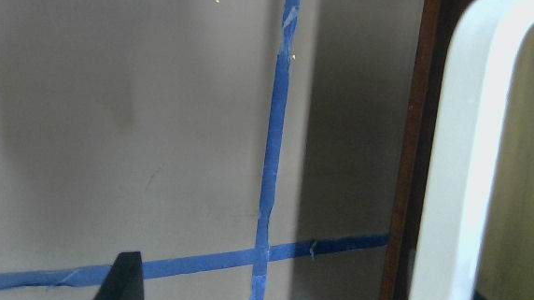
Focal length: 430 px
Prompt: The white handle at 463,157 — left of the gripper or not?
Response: no

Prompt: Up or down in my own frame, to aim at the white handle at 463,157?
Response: Direction: up.

